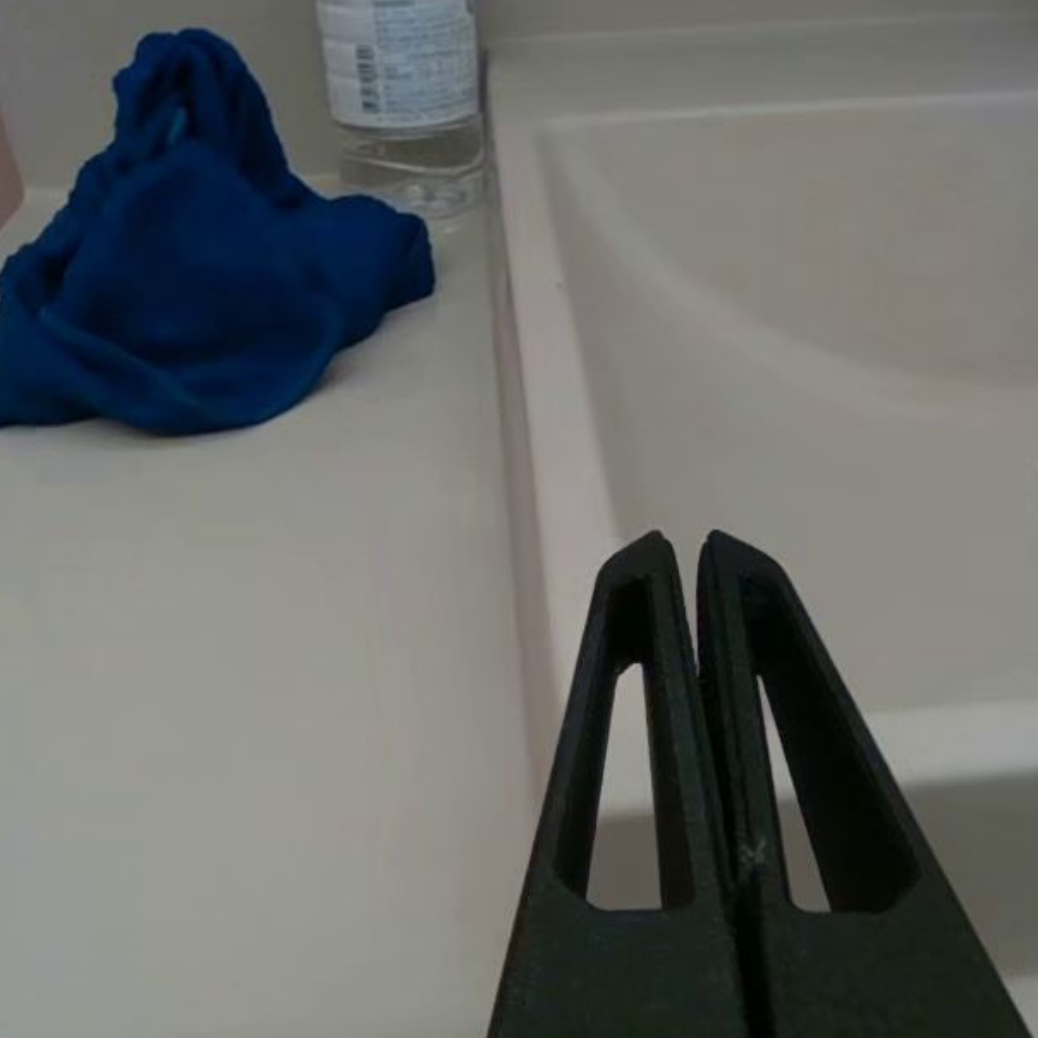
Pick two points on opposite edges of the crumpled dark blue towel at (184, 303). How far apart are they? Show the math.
True size ~ 9.4 cm
Endpoints: (68, 197), (295, 404)
Apparent size = sqrt((295 - 68)**2 + (404 - 197)**2) = 307 px
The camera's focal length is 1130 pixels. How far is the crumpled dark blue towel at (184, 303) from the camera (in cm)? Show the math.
Distance from the camera = focal length * true size / apparent size = 1130 * 9.4 / 307 = 34.6 cm
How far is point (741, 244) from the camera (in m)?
0.444
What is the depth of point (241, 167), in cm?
36.8
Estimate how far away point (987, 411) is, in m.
0.470
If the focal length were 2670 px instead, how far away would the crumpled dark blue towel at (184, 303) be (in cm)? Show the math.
Distance from the camera = focal length * true size / apparent size = 2670 * 9.4 / 307 = 81.8 cm
